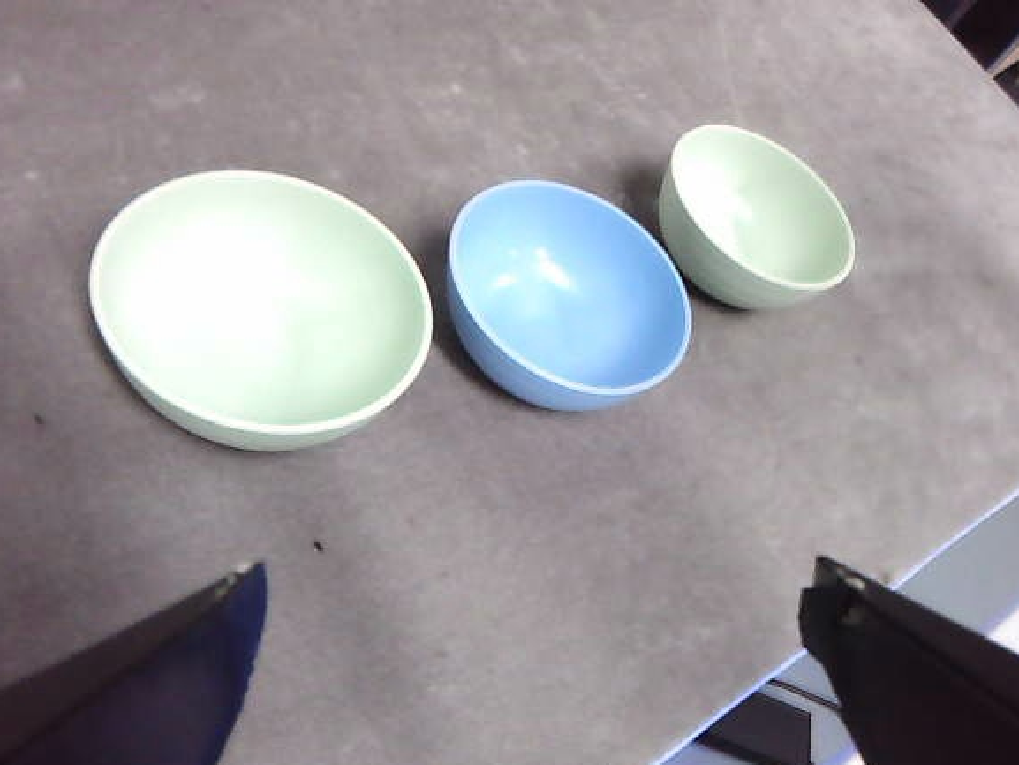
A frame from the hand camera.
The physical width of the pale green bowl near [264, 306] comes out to 136 mm.
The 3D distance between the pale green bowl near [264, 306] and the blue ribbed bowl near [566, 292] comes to 173 mm.
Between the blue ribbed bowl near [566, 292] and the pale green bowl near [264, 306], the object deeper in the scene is the blue ribbed bowl.
